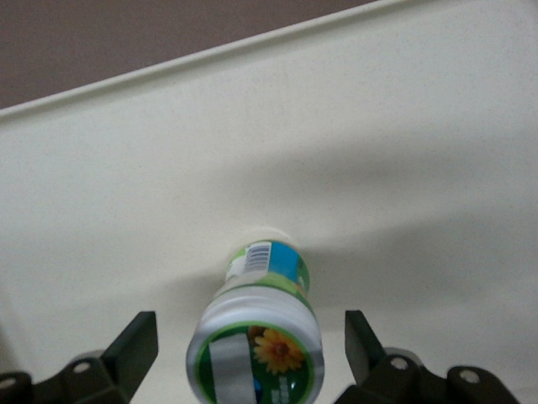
What distance lies between the tray at (403, 126) and the tips of the gripper?
Roughly 5.1 in
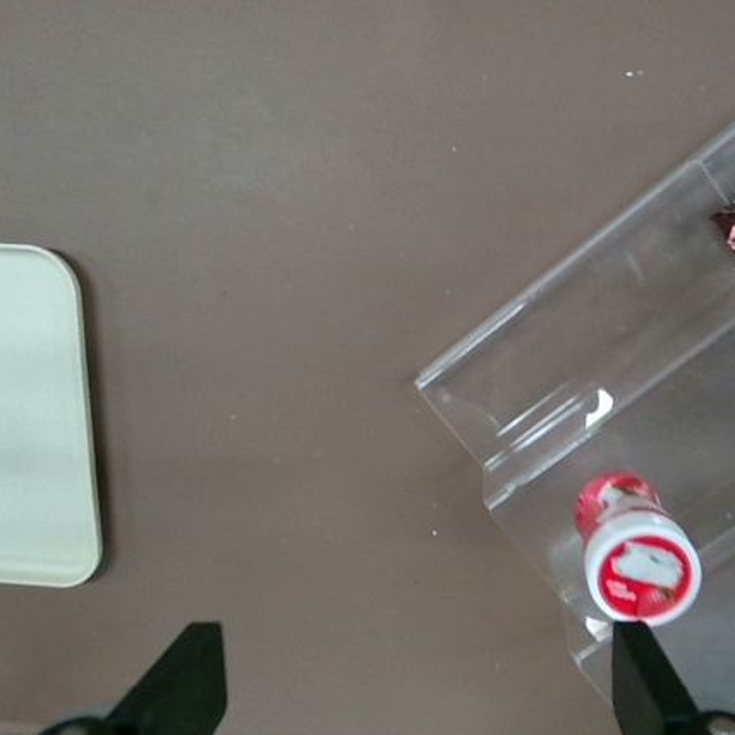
What distance lies between the red-lidded canister at (639, 562) and the tips of the gripper?
Roughly 7.5 in
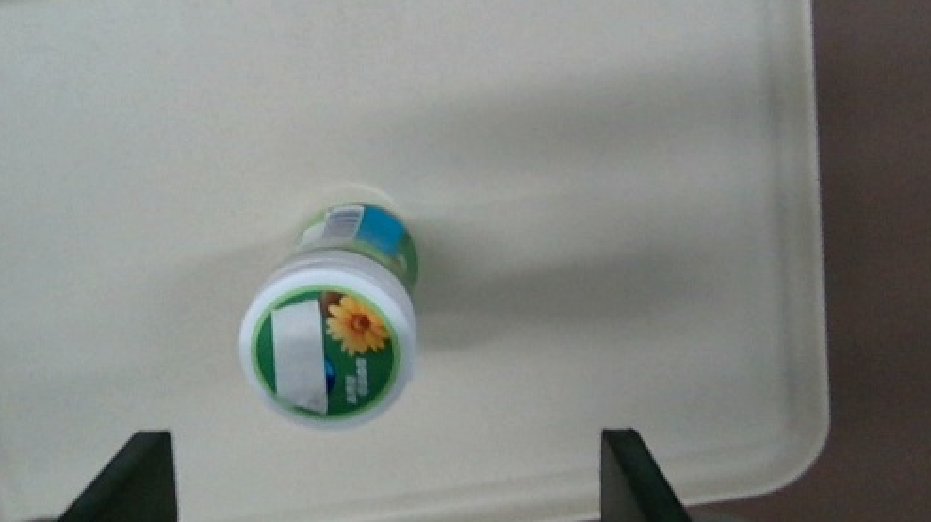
What distance lies between the green gum and the tips of the gripper?
Roughly 2.8 in
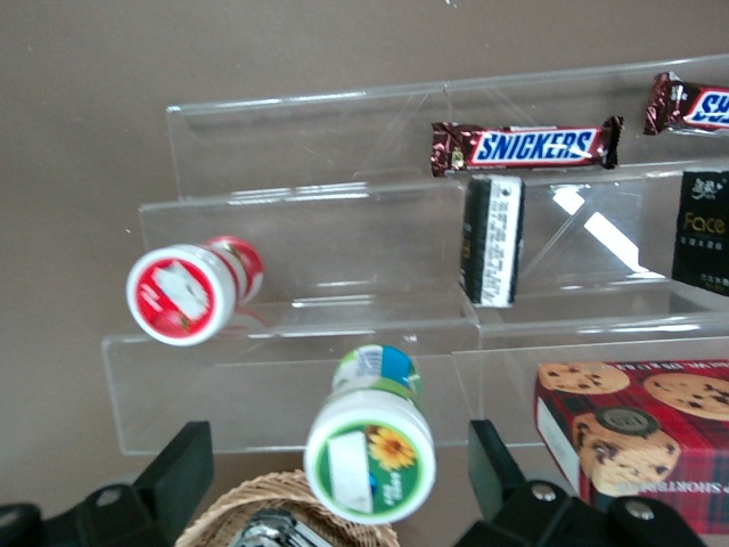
What distance lies between the red lid and the tips of the gripper?
Roughly 5.1 in
